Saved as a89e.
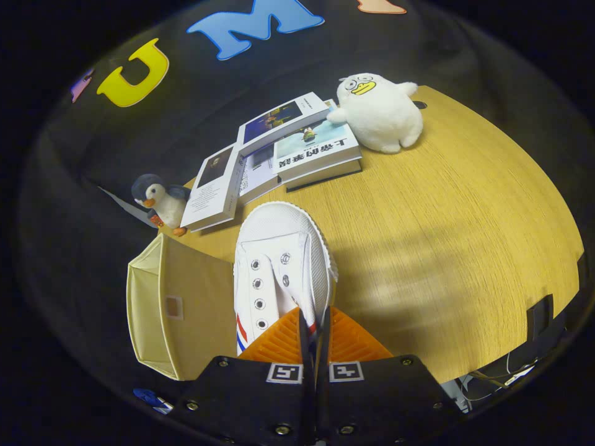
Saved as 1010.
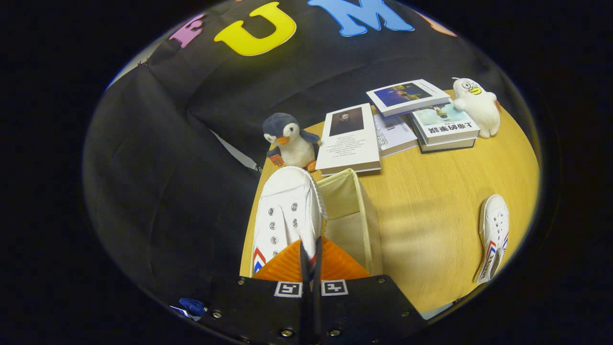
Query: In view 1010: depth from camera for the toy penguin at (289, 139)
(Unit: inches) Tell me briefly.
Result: Maybe 15.8 in.
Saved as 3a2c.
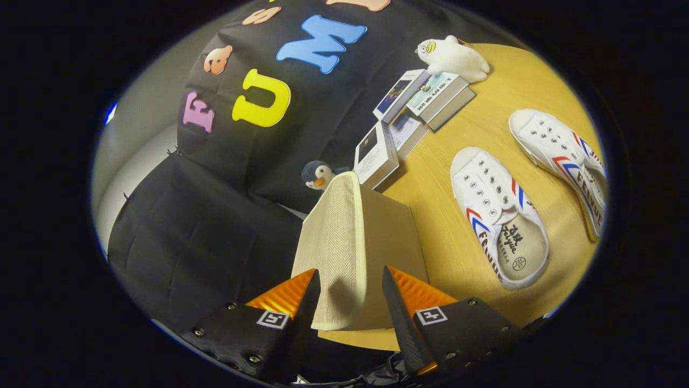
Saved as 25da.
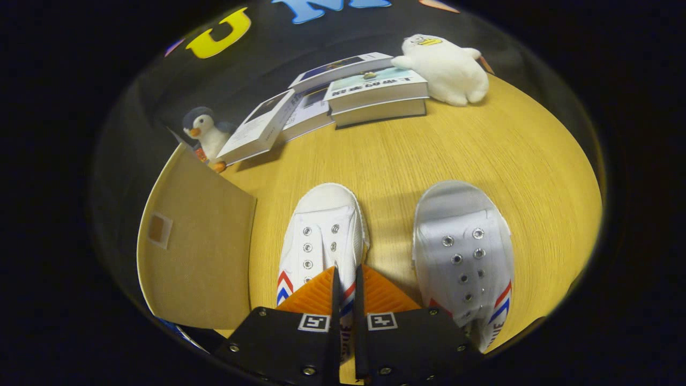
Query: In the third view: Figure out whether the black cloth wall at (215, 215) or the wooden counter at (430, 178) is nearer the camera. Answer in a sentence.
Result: The wooden counter is nearer.
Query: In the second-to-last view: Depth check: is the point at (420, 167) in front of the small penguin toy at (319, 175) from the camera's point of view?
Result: Yes.
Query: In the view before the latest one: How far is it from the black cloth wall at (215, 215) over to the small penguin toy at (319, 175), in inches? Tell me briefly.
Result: Close to 28.5 in.
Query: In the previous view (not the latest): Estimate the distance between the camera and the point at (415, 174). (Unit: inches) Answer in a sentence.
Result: Its depth is about 15.4 in.
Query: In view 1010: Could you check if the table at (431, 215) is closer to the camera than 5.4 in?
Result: No.
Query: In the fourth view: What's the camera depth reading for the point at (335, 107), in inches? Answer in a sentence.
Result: That's 9.8 in.
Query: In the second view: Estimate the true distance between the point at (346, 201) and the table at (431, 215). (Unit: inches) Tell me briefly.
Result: Approximately 7.6 in.
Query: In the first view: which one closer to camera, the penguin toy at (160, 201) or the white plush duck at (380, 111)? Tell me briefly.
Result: The white plush duck, I think.
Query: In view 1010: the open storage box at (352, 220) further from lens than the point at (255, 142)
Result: No.
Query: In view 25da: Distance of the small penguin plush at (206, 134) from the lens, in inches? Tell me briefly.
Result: Approximately 12.4 in.
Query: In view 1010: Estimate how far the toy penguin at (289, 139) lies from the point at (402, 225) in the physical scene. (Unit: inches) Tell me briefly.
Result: approx 14.4 in
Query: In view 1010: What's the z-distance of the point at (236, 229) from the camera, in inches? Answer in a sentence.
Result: The camera is 31.4 in from the point at (236, 229).
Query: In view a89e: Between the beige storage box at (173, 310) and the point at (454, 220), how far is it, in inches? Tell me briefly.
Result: Best guess: 17.1 in.
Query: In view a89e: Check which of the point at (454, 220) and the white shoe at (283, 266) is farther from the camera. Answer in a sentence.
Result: The point at (454, 220) is further away.
